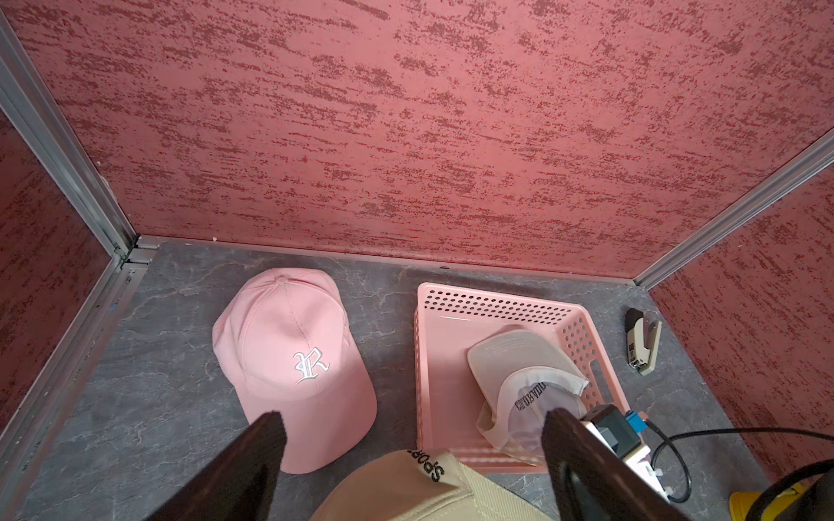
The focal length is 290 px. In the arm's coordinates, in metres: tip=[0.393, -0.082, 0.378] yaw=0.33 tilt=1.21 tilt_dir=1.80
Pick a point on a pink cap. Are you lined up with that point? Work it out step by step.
Pink cap: pixel (292, 351)
Where the gripper would land, going straight down: (334, 506)
Gap right in the picture ≈ -0.082 m
Gap up in the picture ≈ 0.135 m
Picture right, in the arm's axes = (cos(yaw), sin(yaw)) = (cos(0.33), sin(0.33)) = (0.946, 0.324)
Picture up, in the arm's axes = (-sin(yaw), cos(yaw)) = (-0.324, 0.946)
Move = gap right × picture right + gap up × picture up = -0.082 × (0.946, 0.324) + 0.135 × (-0.324, 0.946) = (-0.121, 0.101) m
Target = tip + move = (0.393, -0.082) + (-0.121, 0.101) = (0.272, 0.019) m
Distance to move = √((-0.121)² + 0.101²) = 0.158 m
Lined up (within 0.02 m)? 0.158 ≥ 0.02, so no
